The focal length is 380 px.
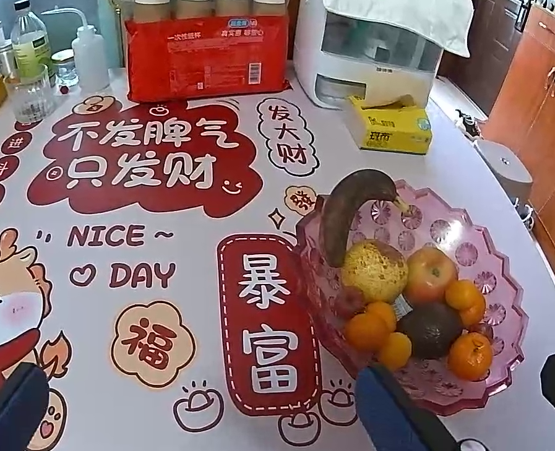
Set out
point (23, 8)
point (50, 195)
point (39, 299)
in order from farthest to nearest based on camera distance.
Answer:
point (23, 8) > point (50, 195) > point (39, 299)

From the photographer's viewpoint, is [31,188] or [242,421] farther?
[31,188]

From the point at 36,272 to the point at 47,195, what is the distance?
13.0cm

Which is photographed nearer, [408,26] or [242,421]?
[242,421]

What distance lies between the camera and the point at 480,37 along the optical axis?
2.57 m

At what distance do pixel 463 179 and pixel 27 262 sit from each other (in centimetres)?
67.8

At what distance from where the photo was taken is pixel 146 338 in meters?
0.34

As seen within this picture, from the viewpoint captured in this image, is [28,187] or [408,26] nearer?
[28,187]

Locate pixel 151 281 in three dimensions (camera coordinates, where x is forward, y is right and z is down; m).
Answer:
(0.382, -0.132, 0.059)

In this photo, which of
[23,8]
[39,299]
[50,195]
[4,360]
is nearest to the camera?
[4,360]

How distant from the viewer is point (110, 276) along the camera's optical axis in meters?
0.38

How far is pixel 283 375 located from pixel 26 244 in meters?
0.33

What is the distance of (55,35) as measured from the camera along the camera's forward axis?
59.4cm

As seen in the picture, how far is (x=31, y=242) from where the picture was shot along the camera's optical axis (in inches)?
15.17

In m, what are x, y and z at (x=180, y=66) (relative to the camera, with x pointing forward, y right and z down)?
(0.583, -0.149, -0.269)

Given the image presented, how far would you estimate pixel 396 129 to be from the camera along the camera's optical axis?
59.0cm

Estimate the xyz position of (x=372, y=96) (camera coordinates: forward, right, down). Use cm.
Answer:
(59.0, 16.2, -21.0)

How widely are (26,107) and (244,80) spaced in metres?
0.39

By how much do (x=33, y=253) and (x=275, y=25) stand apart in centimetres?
52.6

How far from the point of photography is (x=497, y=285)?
395 millimetres

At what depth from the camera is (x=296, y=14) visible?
0.68 m

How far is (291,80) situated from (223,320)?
1.808 feet

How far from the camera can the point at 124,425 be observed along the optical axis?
0.28 meters
